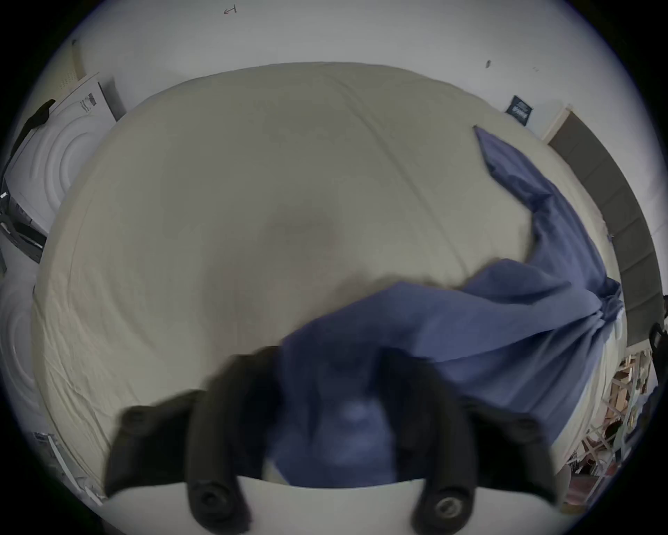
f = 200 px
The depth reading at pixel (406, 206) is 15.8 cm.
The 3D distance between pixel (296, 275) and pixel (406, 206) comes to 10.9 cm.
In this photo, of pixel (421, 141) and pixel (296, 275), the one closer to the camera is pixel (296, 275).
